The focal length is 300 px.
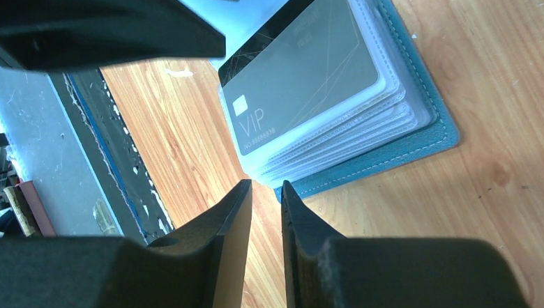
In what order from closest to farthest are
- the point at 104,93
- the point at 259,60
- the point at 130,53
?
the point at 130,53 < the point at 259,60 < the point at 104,93

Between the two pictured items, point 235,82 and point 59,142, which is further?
point 59,142

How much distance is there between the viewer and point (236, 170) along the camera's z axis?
211 millimetres

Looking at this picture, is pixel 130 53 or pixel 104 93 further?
pixel 104 93

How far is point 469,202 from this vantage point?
0.124 metres

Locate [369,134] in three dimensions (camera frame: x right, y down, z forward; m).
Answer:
(0.042, -0.008, 0.127)

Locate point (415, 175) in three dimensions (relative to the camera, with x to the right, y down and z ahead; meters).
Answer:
(0.065, 0.010, 0.135)

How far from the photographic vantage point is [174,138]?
0.814 feet

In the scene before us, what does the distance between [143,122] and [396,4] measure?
0.230 meters

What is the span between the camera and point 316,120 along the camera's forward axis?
0.412 feet

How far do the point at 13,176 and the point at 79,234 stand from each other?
1.397ft

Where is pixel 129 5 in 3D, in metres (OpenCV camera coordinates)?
(-0.049, -0.051, 0.102)

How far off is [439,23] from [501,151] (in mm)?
54

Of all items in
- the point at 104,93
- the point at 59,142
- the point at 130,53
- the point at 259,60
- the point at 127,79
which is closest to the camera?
the point at 130,53

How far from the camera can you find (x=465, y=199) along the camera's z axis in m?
0.125

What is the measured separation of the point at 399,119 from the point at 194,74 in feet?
0.482

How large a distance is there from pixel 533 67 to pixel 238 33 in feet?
0.416

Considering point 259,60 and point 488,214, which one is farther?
point 259,60

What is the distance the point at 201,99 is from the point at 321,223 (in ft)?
0.493

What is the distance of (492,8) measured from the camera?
102mm

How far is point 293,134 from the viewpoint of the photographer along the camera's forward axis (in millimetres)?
134

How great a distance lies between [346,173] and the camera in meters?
0.154

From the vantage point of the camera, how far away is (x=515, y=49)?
101mm
